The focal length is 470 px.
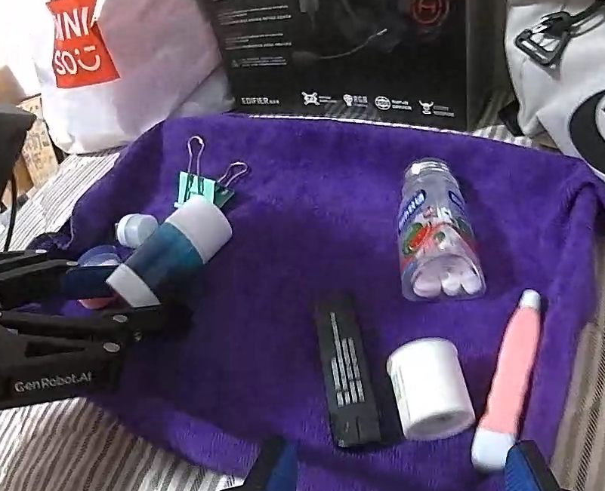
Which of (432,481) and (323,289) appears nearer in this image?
(432,481)

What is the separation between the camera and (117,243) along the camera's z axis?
0.316 metres

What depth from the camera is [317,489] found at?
136 mm

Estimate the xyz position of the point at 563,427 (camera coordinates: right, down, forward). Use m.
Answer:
(0.106, 0.073, 0.157)

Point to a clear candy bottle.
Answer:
(439, 233)

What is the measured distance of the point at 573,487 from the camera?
13.8 centimetres

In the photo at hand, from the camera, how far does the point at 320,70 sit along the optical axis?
341 millimetres

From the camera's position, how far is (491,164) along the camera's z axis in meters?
0.242

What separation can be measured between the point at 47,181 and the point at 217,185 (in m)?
0.288

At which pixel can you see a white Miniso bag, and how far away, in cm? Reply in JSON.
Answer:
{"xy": [91, 7], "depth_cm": 30.3}

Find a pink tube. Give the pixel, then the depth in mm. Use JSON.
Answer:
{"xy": [510, 376], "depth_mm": 165}

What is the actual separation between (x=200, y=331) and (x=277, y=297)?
0.045 m

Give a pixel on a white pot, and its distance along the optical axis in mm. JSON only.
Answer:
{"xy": [430, 388], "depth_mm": 157}

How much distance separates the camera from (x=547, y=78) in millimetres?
230

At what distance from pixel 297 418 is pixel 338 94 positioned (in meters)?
0.250

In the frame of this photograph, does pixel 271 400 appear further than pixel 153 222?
No

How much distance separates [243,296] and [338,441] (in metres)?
0.103

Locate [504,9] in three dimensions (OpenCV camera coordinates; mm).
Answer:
(124, -167, 265)

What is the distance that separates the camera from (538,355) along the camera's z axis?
0.170 meters

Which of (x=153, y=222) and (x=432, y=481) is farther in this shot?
(x=153, y=222)

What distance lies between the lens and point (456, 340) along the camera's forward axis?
0.643ft

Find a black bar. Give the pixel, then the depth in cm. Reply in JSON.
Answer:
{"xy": [345, 380], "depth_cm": 18.5}
